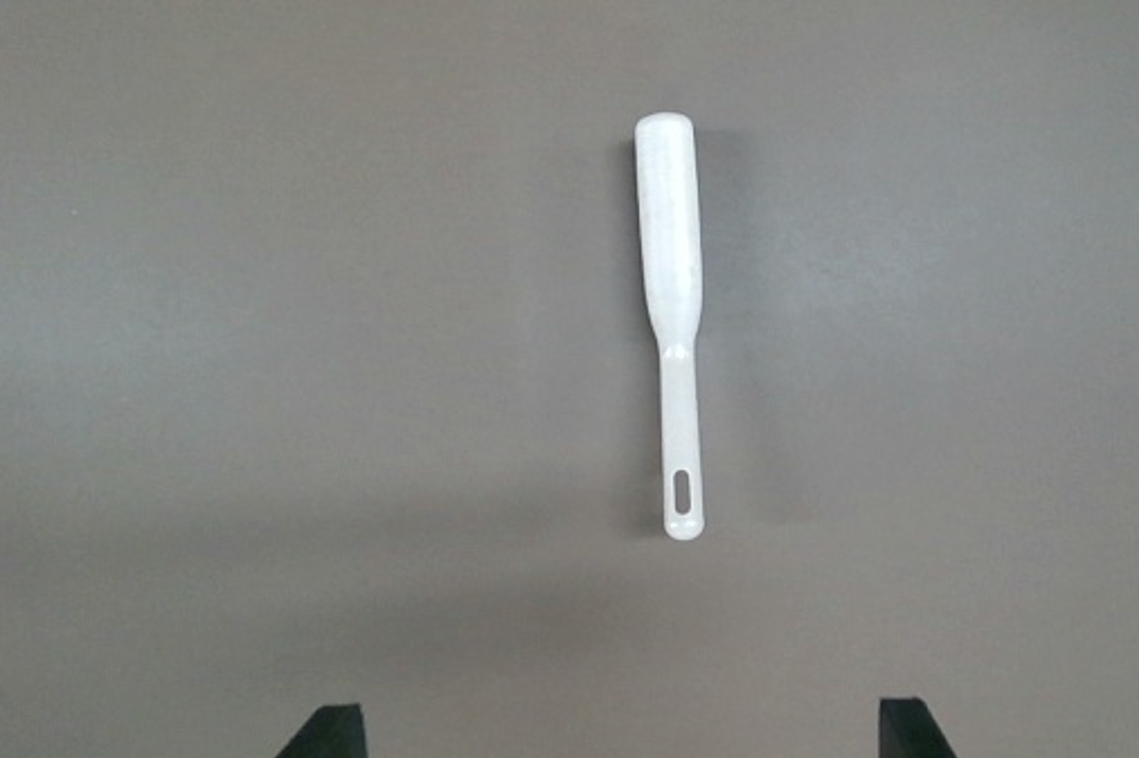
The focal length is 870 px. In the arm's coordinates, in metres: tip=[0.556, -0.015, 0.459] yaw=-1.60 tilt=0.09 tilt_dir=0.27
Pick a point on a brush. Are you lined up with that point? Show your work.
Brush: pixel (671, 320)
Going straight down, the gripper lands at: (674, 476)
Gap right in the picture: about -0.001 m
Gap up in the picture: about 0.098 m
Picture right, in the arm's axes = (cos(yaw), sin(yaw)) = (cos(-1.60), sin(-1.60)) = (-0.029, -1.000)
Picture up, in the arm's axes = (-sin(yaw), cos(yaw)) = (1.000, -0.029)
Move = gap right * picture right + gap up * picture up = -0.001 * (-0.029, -1.000) + 0.098 * (1.000, -0.029) = (0.098, -0.002) m
Target = tip + move = (0.556, -0.015) + (0.098, -0.002) = (0.654, -0.017) m
Distance to move = sqrt(0.098^2 + (-0.002)^2) = 0.098 m
Lined up (within 0.02 m)? 0.098 >= 0.02, so no
